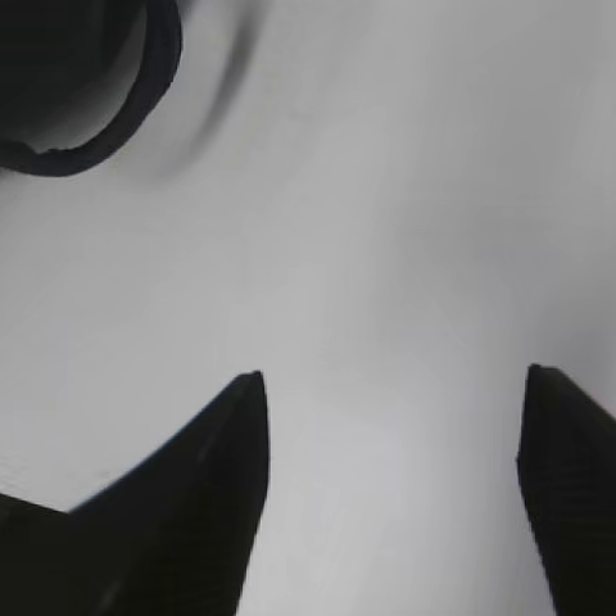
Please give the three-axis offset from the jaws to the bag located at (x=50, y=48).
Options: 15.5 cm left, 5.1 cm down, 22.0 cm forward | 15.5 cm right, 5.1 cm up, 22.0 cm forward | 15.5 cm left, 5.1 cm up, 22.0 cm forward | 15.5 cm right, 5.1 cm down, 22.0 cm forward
15.5 cm left, 5.1 cm up, 22.0 cm forward
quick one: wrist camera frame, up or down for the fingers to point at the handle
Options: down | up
up
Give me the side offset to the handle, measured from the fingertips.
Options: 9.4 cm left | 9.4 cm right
9.4 cm left
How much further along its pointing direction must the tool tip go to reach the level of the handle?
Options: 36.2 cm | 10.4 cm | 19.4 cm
19.4 cm
